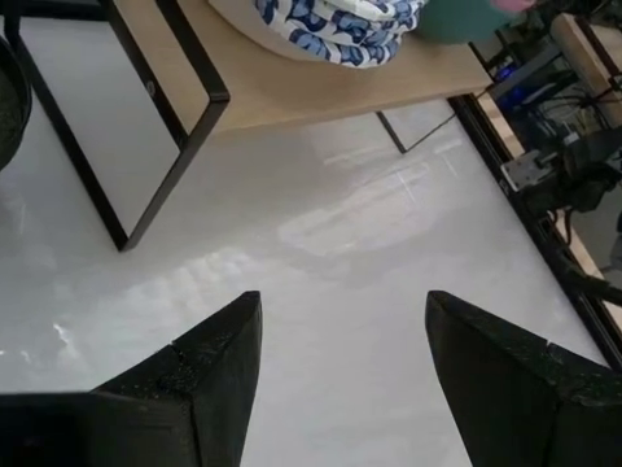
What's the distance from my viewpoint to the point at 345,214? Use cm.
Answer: 46.9cm.
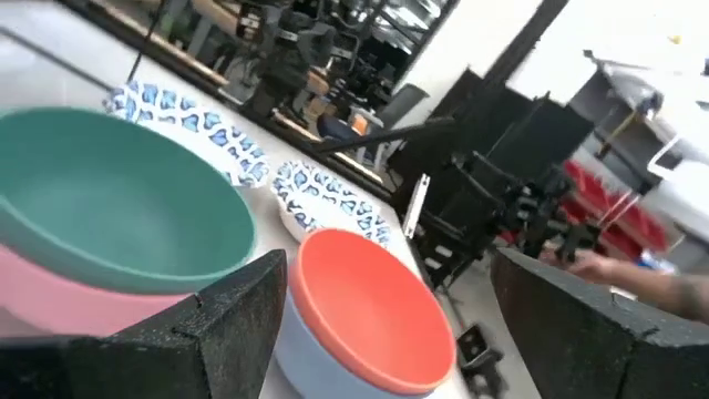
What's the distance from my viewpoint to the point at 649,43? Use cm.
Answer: 322.1cm.
